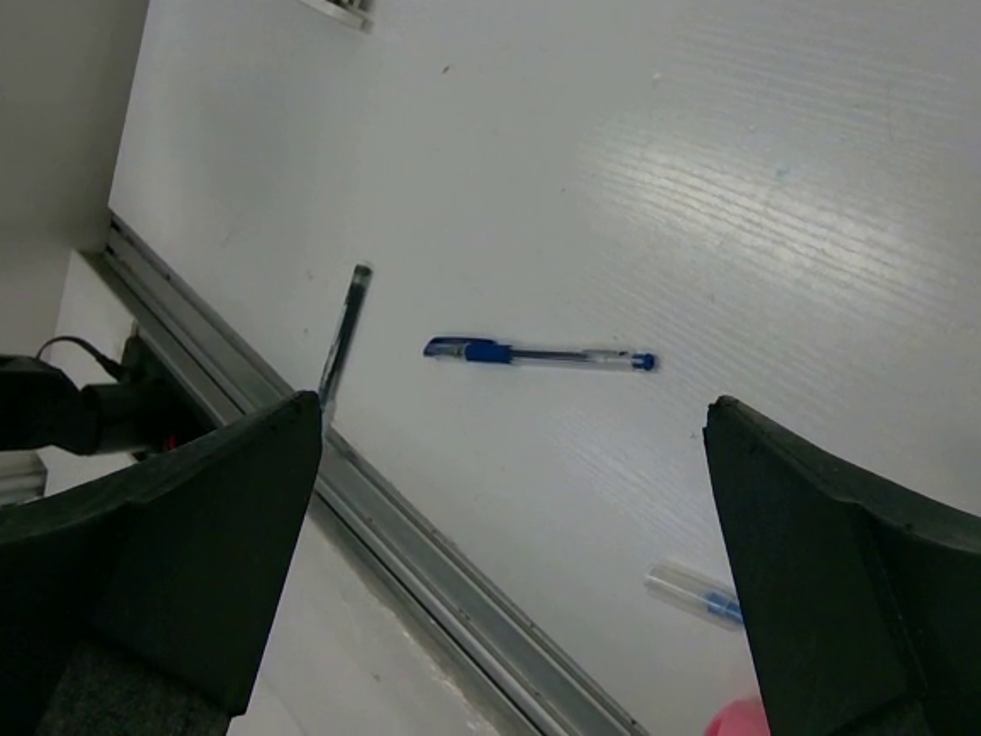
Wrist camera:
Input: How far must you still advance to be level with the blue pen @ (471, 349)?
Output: 5.8 inches
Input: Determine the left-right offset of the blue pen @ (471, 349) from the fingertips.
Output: Left: 1.2 inches
